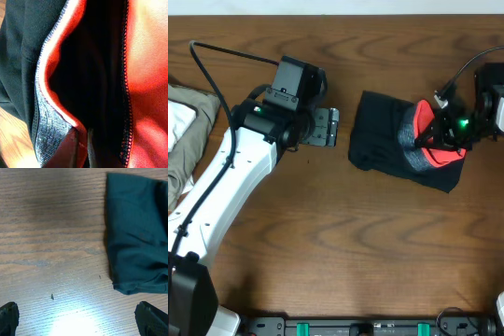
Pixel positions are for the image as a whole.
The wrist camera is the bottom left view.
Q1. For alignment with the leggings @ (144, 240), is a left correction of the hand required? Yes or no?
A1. No.

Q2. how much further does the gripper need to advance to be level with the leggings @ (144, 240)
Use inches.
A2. 6.6

